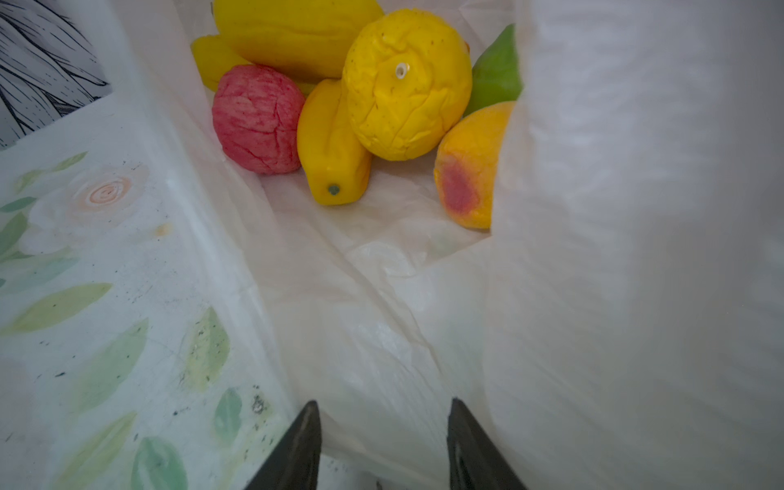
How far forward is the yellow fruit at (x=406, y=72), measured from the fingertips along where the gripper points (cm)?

about 9.8 centimeters

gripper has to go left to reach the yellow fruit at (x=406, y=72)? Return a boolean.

false

